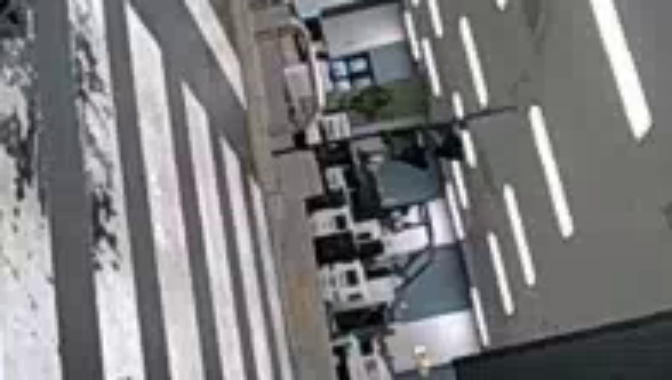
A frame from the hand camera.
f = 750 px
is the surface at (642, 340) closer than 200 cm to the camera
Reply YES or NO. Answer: YES
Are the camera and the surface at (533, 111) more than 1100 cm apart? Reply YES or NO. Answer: NO
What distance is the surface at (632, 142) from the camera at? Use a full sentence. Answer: The camera sees the surface at (632, 142) at a depth of 496 cm.
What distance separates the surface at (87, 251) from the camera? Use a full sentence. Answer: The image puts the surface at (87, 251) at a depth of 270 cm.
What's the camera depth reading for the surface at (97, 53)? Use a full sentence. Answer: The distance from the camera to the surface at (97, 53) is 330 cm.
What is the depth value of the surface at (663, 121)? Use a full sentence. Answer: The camera sees the surface at (663, 121) at a depth of 440 cm.
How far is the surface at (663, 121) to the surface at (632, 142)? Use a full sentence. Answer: The distance separating the surface at (663, 121) and the surface at (632, 142) is roughly 57 cm.
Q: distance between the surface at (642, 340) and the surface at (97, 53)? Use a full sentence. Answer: Between the surface at (642, 340) and the surface at (97, 53), the distance is 258 cm.
